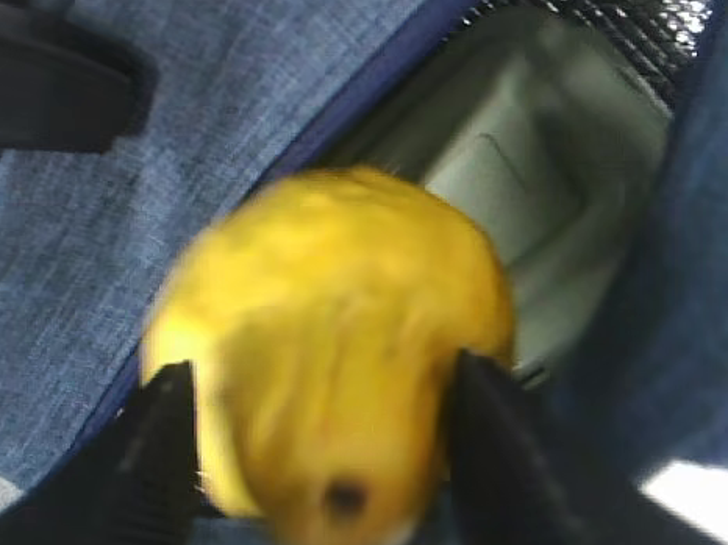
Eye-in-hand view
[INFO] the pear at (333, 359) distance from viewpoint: 10.8cm
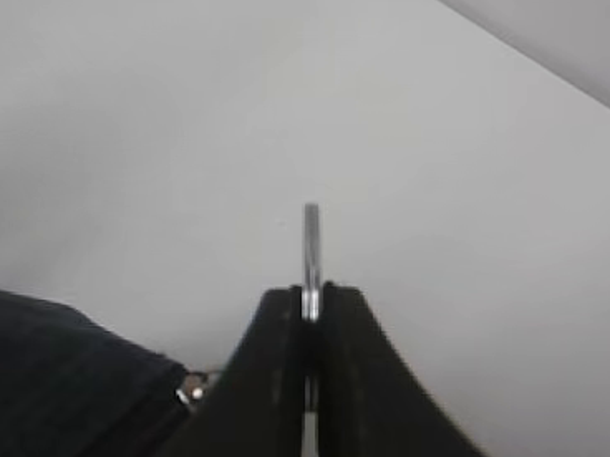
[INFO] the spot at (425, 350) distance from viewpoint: 31.0cm
